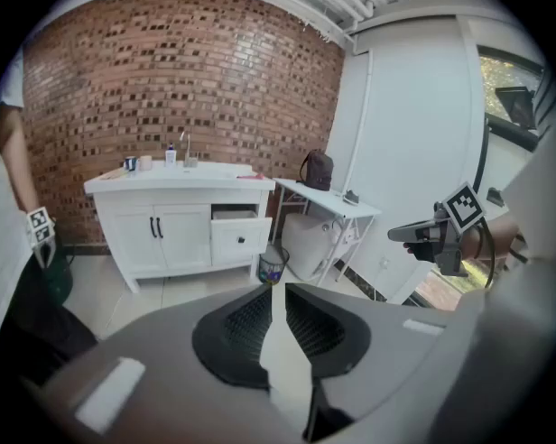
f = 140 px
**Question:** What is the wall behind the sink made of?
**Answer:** It is made of reddish-brown bricks.

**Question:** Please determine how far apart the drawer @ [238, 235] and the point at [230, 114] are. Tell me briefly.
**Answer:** That's roughly 37.1 inches.

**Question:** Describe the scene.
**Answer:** A wide-angle view shows a room with a white cabinet and sink against a brick wall, with a few small items on its top. To the right, a dark backpack sits on a narrow white table beside a white wall. People at the left and right edges have devices with black-and-white square markers at their hands, and a gripper is visible in the foreground.

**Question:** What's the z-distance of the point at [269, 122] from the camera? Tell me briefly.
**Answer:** I'd estimate 40.4 inches.

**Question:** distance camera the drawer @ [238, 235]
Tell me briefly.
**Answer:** I'd say 25.4 inches.

